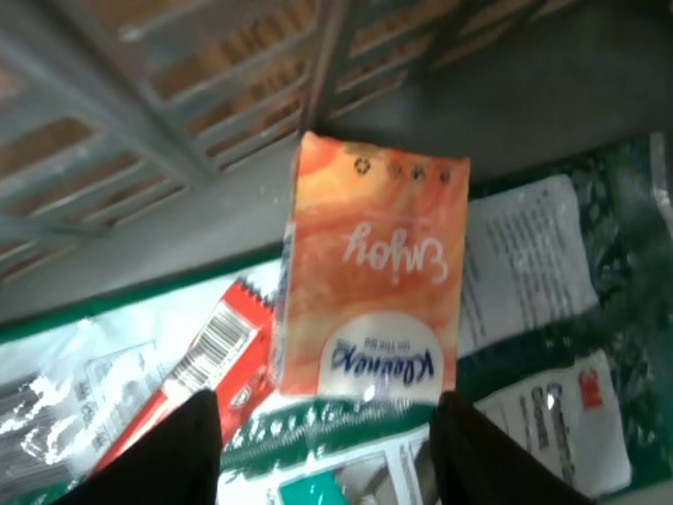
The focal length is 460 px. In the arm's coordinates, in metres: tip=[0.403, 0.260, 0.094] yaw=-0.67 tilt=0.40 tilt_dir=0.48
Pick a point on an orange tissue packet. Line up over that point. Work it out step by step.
Orange tissue packet: at (376, 267)
Where the gripper would land: (300, 368)
Gap right in the picture ≈ 0.022 m
Gap up in the picture ≈ 0.027 m
Picture right, in the arm's axes = (cos(yaw), sin(yaw)) = (cos(-0.67), sin(-0.67)) = (0.784, -0.621)
Picture up, in the arm's axes = (-sin(yaw), cos(yaw)) = (0.621, 0.784)
Move = gap right × picture right + gap up × picture up = 0.022 × (0.784, -0.621) + 0.027 × (0.621, 0.784) = (0.034, 0.008) m
New position = tip + move = (0.403, 0.260) + (0.034, 0.008) = (0.437, 0.268) m
Length of the move = √(0.034² + 0.008²) = 0.035 m
Lined up before moving (within 0.02 m)? 0.035 ≥ 0.02, so no
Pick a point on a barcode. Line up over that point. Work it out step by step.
Barcode: at (213, 349)
Where the gripper would land: (300, 368)
Gap right in the picture ≈ -0.024 m
Gap up in the picture ≈ -0.002 m
Picture right, in the arm's axes = (cos(yaw), sin(yaw)) = (cos(-0.67), sin(-0.67)) = (0.784, -0.621)
Picture up, in the arm's axes = (-sin(yaw), cos(yaw)) = (0.621, 0.784)
Move = gap right × picture right + gap up × picture up = -0.024 × (0.784, -0.621) + (-0.002) × (0.621, 0.784) = (-0.020, 0.013) m
New position = tip + move = (0.403, 0.260) + (-0.020, 0.013) = (0.383, 0.273) m
Length of the move = √((-0.020)² + 0.013²) = 0.024 m
Lined up before moving (within 0.02 m)? 0.024 ≥ 0.02, so no
